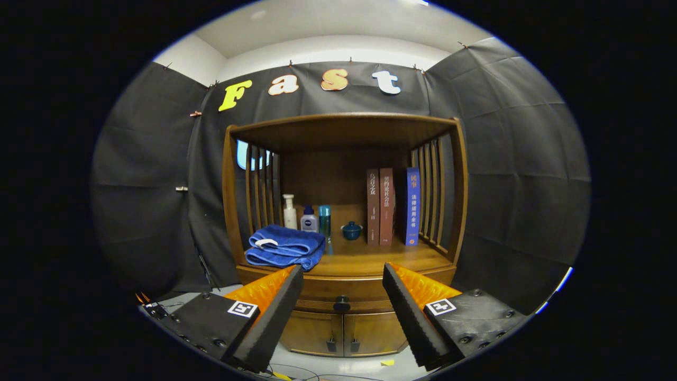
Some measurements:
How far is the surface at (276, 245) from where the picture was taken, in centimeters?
I'd estimate 38.1cm.
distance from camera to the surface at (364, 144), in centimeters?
Approximately 56.2cm.
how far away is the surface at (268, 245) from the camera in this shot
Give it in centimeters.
Somewhere near 37.8cm.
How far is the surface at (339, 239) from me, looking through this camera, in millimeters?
It's 582mm away.
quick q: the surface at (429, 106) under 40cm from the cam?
no
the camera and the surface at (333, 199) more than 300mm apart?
yes
